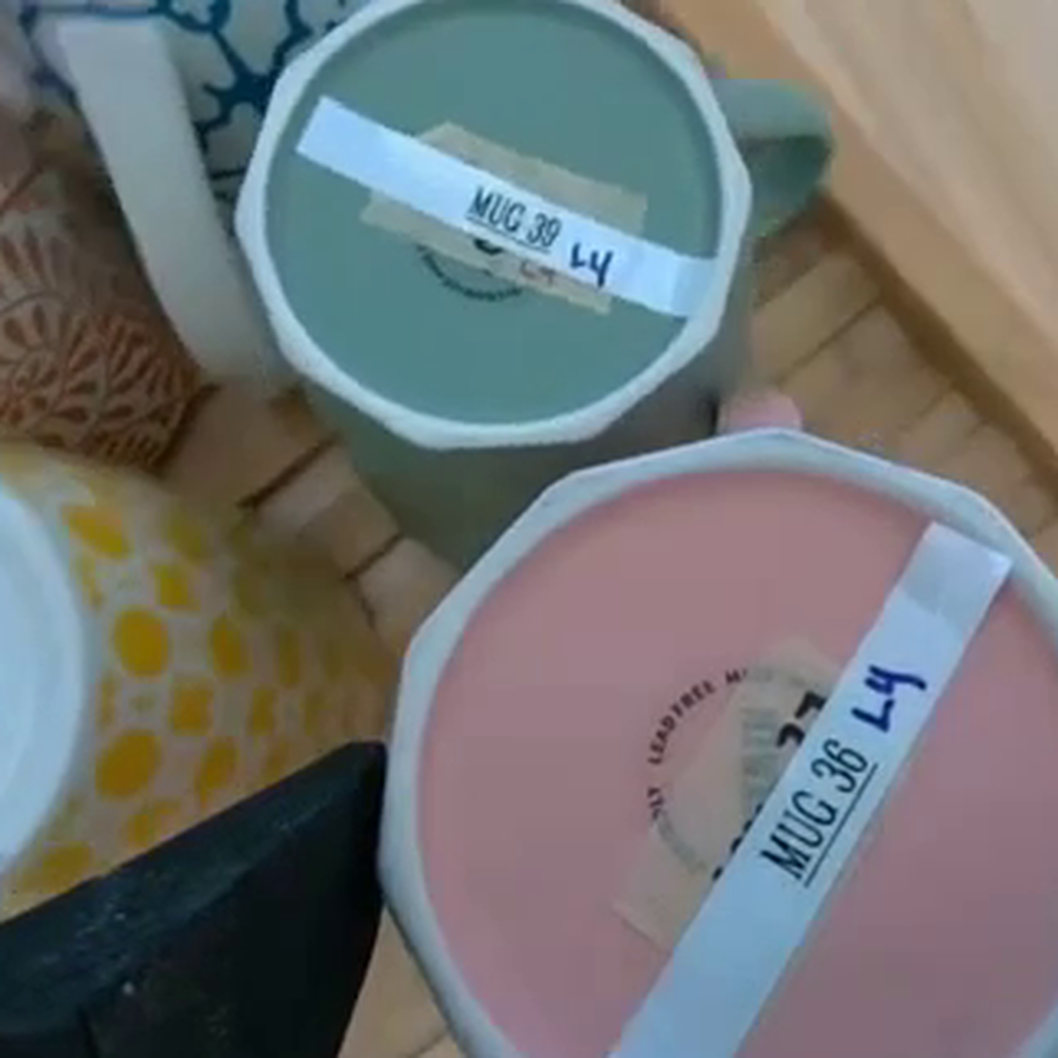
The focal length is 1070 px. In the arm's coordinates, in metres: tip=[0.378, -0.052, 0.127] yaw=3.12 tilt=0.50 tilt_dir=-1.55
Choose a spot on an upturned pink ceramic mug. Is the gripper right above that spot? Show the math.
Upturned pink ceramic mug: pixel (770, 806)
Spot straight below the gripper: (770, 782)
Gap right in the image ≈ -0.001 m
Gap up in the image ≈ -0.002 m
Image right, in the arm's axes = (cos(yaw), sin(yaw)) = (cos(3.12), sin(3.12)) = (-1.000, 0.022)
Image up, in the arm's axes = (-sin(yaw), cos(yaw)) = (-0.022, -1.000)
Move = gap right * image right + gap up * image up = -0.001 * (-1.000, 0.022) + (-0.002) * (-0.022, -1.000) = (0.001, 0.002) m
Target = tip + move = (0.378, -0.052) + (0.001, 0.002) = (0.379, -0.050) m
Distance to move = sqrt(0.001^2 + 0.002^2) = 0.002 m
Lined up (within 0.02 m)? 0.002 < 0.02, so yes
